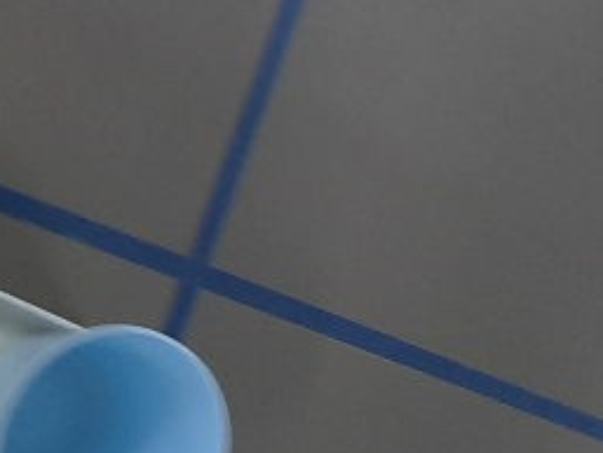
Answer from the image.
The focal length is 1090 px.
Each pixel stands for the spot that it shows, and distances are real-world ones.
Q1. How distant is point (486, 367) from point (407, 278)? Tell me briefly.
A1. The real-world distance between point (407, 278) and point (486, 367) is approximately 61mm.

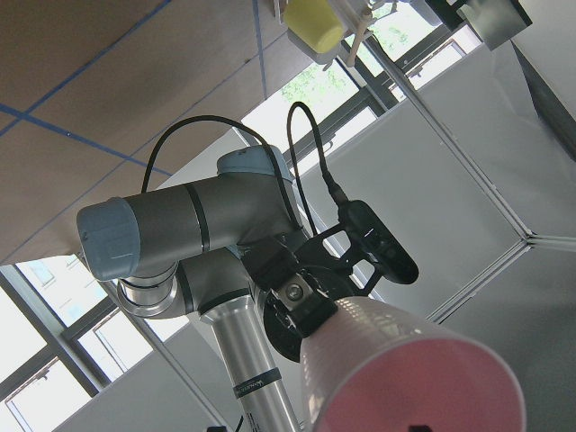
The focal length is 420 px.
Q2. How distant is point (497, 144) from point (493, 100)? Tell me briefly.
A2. The real-world distance between point (493, 100) and point (497, 144) is approximately 297mm.

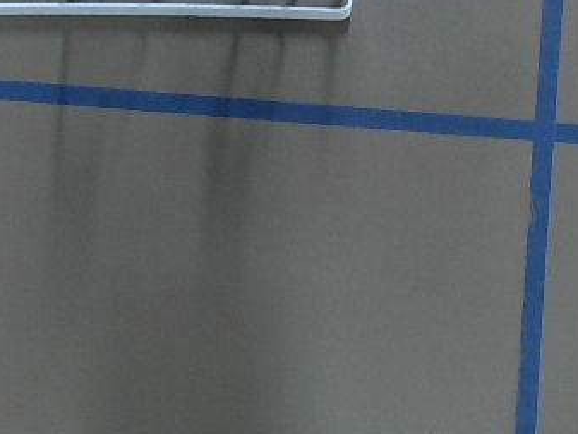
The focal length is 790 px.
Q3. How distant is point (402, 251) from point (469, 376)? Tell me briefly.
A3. The real-world distance between point (469, 376) and point (402, 251) is approximately 67mm.

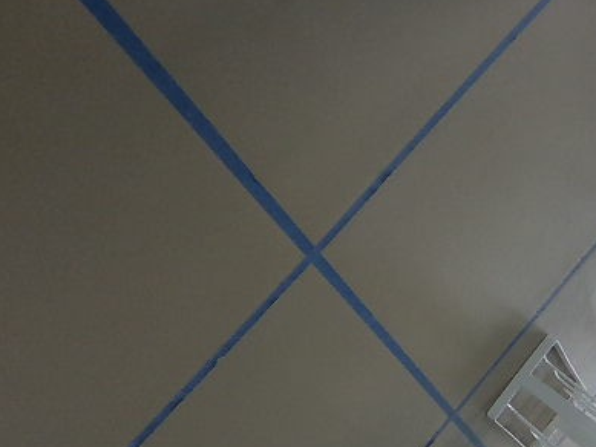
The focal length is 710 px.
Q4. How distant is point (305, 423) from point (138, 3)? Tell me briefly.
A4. The real-world distance between point (138, 3) and point (305, 423) is approximately 407mm.

